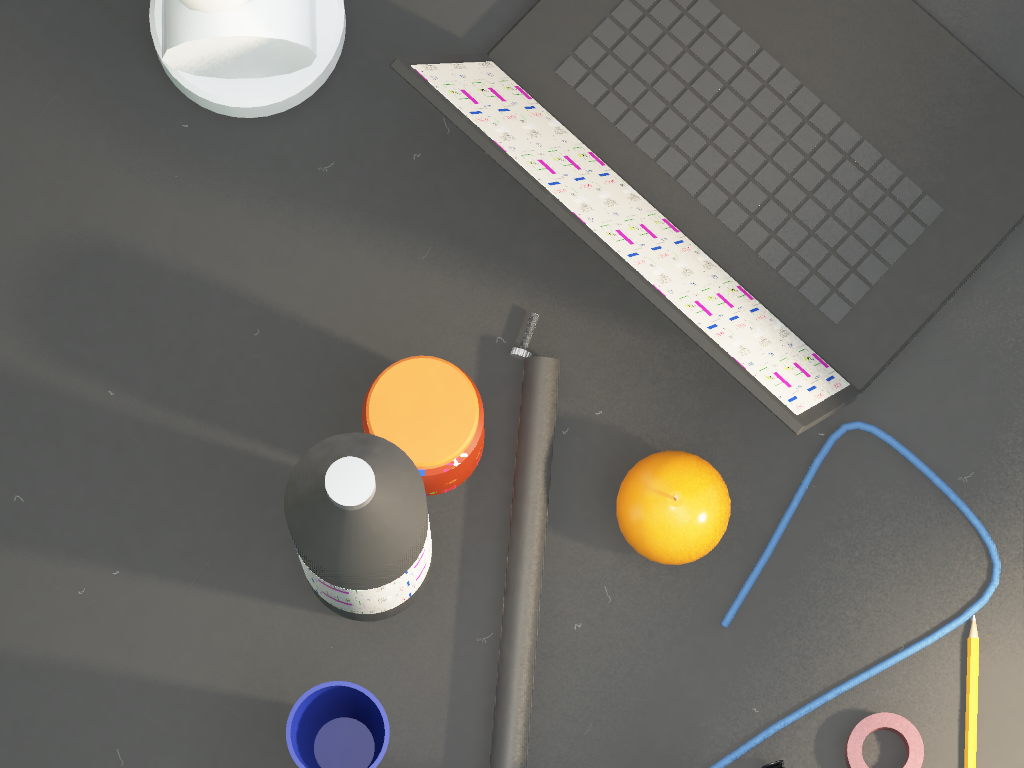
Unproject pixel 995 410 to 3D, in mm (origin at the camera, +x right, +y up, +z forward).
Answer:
(332, -18, 2503)

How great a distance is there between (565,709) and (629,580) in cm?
9.8

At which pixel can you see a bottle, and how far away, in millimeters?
(360, 525), 2208 millimeters

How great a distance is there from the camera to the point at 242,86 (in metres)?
2.509

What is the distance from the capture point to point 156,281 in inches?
99.14

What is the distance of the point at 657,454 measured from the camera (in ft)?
8.023

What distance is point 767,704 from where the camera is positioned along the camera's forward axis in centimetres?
246.4

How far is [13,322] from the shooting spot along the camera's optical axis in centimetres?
251.2

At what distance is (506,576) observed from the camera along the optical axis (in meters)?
2.463

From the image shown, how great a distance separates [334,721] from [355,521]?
29.1 centimetres

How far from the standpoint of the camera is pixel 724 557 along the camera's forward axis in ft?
8.145

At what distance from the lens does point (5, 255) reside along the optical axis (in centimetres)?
252.1

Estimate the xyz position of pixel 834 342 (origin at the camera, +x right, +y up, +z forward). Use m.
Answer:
(0.221, 0.028, 2.500)

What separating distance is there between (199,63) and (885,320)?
49.9 cm

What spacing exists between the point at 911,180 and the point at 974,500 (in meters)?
0.226
